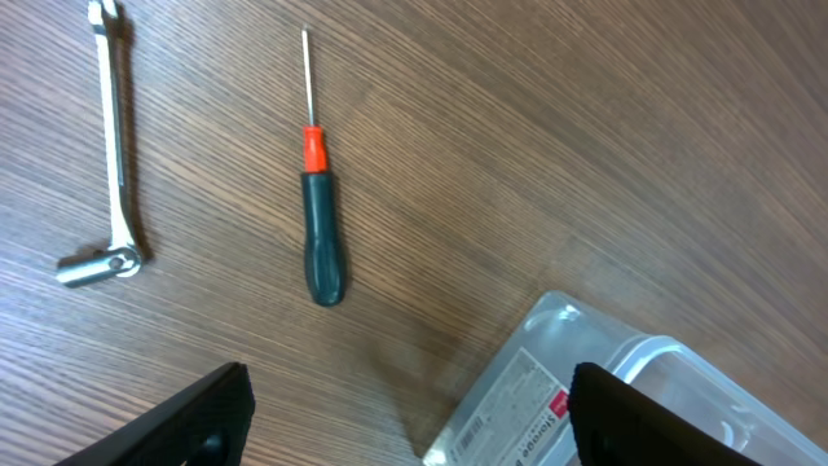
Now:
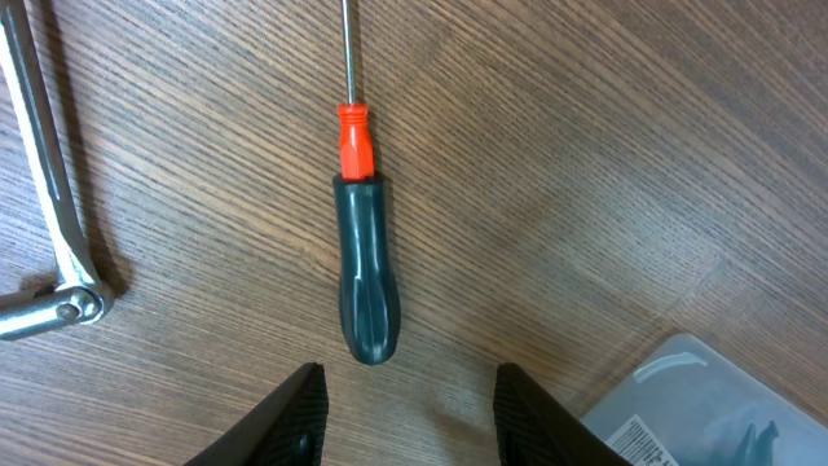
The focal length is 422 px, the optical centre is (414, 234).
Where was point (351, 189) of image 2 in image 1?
[311, 178]
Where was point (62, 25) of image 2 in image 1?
[135, 80]
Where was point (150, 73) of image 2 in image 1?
[186, 108]
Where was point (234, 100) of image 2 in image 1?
[238, 125]
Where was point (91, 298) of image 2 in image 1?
[132, 255]
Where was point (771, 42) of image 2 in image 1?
[567, 93]
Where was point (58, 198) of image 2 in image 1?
[122, 184]
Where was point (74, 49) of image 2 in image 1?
[140, 94]
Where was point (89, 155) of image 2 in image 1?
[140, 160]
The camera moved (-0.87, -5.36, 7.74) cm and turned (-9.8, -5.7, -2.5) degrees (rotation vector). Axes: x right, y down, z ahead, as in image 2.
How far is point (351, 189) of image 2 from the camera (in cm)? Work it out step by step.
Match in image 1: (311, 178)
Lens distortion: small
Corrected for the turn = (311, 178) rotated by (9.8, 5.7, 2.5) degrees = (356, 100)
Shift in y = 100 − 189 = -89 px
Pixels from centre = 100 − 234 = -134 px
Depth = (focal length × move down − pixels from centre × move ahead) / shift = (422 × (-5.36) − (-134) × 7.74) / (-89) = (-2261.92 − (-1037.16)) / (-89) = -1224.76 / (-89) = 13.8 cm
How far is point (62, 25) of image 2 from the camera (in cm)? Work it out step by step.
Match in image 1: (135, 80)
Lens distortion: small
Corrected for the turn = (135, 80) rotated by (9.8, 5.7, 2.5) degrees = (181, -8)
Shift in x = 181 − 62 = 119 px
Pixels from centre = 181 − 414 = -233 px
Depth = (focal length × move right − pixels from centre × move ahead) / shift = (422 × (-0.87) − (-233) × 7.74) / 119 = (-367.14 − (-1803.42)) / 119 = 1436.28 / 119 = 12.1 cm
